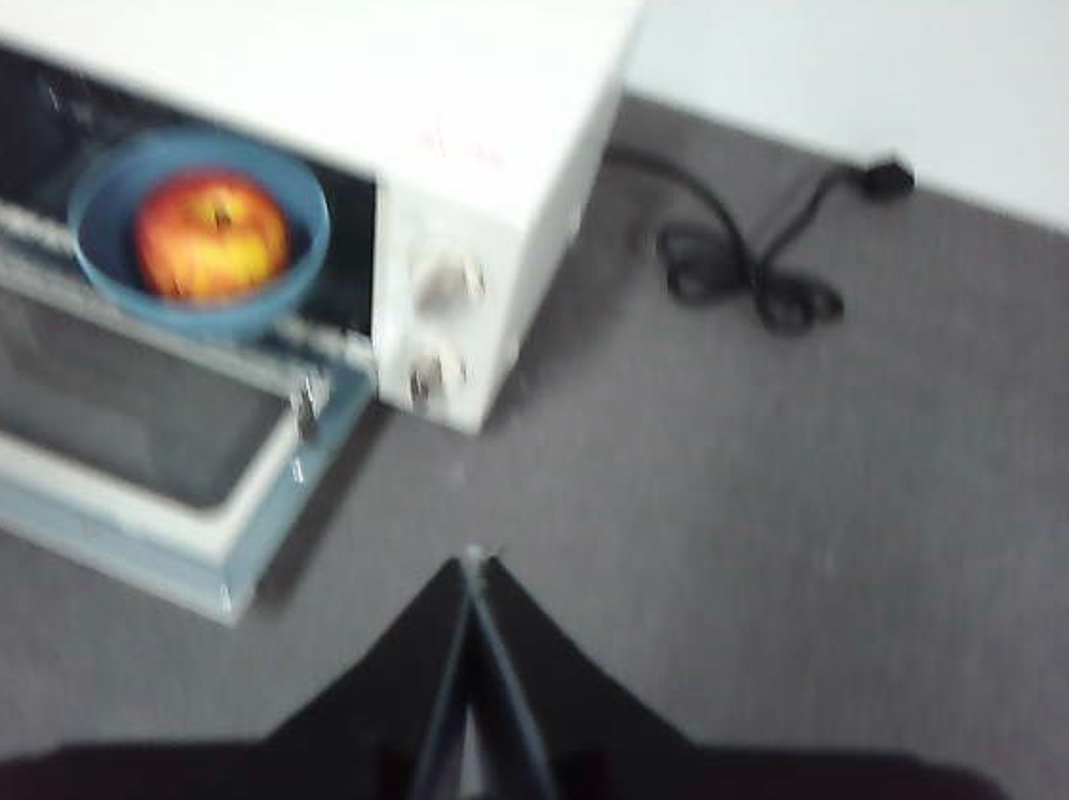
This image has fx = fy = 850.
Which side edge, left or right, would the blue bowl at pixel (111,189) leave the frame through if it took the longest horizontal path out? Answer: Right
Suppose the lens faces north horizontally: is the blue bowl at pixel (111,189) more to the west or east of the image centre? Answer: West
